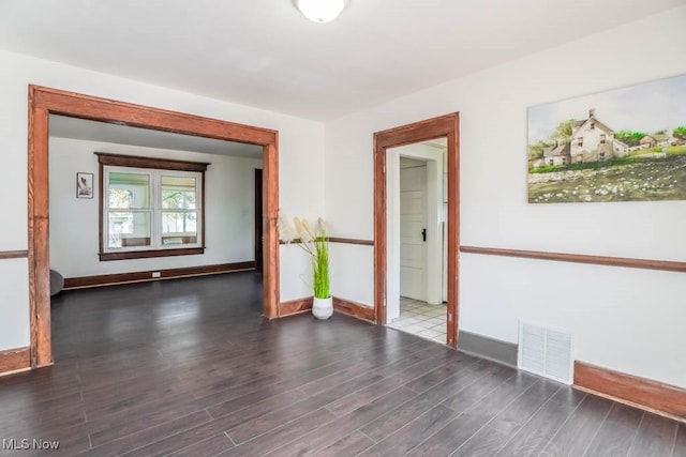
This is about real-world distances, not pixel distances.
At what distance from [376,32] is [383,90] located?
3.78 feet

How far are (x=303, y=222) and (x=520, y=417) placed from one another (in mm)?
3007

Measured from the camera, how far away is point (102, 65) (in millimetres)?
2947

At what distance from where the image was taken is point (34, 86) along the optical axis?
2.80 m

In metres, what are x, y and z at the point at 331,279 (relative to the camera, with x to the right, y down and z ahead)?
(-0.15, 0.68, 4.70)

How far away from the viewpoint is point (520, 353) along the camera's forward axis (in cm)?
282

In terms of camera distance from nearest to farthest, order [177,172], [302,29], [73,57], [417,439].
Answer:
1. [417,439]
2. [302,29]
3. [73,57]
4. [177,172]

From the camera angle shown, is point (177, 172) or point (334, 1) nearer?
point (334, 1)

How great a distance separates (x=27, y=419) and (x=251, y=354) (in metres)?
1.48

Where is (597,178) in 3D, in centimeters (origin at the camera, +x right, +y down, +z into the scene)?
(175, -35, 244)

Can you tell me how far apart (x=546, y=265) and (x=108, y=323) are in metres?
4.49

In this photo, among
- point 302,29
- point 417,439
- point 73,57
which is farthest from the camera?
point 73,57

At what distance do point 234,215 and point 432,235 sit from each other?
4.65m

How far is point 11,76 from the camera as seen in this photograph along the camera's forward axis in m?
2.72

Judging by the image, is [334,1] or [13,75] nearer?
[334,1]

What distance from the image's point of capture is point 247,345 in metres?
3.37

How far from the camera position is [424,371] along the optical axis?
2.78m

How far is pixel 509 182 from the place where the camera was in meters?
2.91

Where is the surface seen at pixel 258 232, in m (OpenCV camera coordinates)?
(-1.94, 0.10, 8.20)

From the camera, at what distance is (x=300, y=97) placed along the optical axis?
3.74m

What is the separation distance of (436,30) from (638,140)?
4.85 ft

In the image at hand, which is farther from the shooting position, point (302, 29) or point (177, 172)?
point (177, 172)

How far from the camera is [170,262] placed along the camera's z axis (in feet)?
22.9
